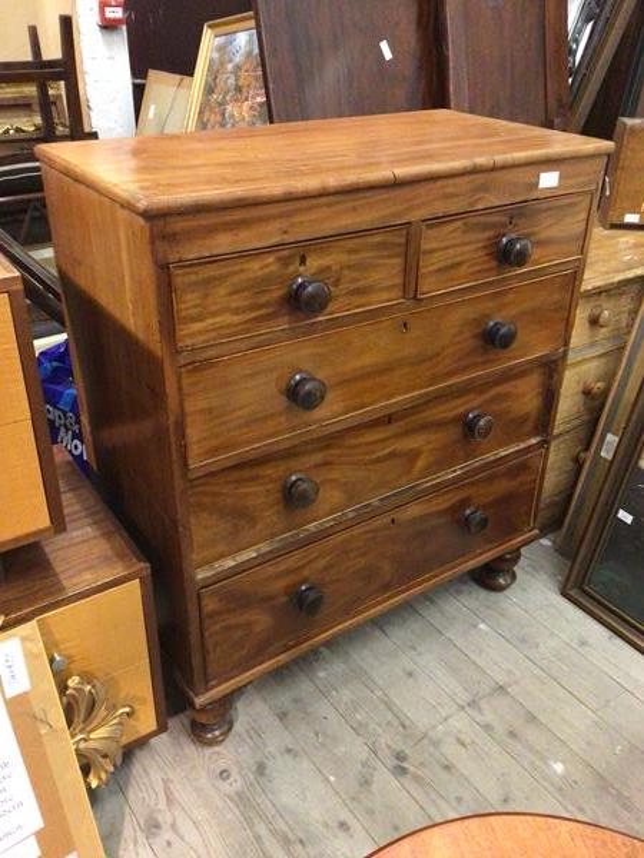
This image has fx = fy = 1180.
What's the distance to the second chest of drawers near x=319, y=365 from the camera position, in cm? 231.8 centimeters
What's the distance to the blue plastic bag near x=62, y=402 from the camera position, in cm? 313.9 centimeters
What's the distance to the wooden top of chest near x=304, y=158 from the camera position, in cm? 230.0 centimeters
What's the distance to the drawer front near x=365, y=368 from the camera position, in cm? 239.9 centimeters
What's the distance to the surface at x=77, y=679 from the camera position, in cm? 230.5 centimeters
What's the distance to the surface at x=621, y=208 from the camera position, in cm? 327.7 centimeters
